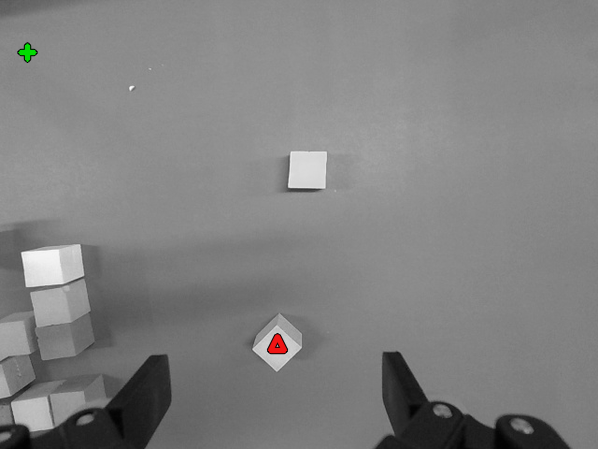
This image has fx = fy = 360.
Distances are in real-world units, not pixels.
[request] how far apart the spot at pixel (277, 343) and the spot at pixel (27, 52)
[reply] 65 centimetres.
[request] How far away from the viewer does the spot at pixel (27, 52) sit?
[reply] 61 centimetres.
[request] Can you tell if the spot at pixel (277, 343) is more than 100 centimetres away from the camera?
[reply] No.
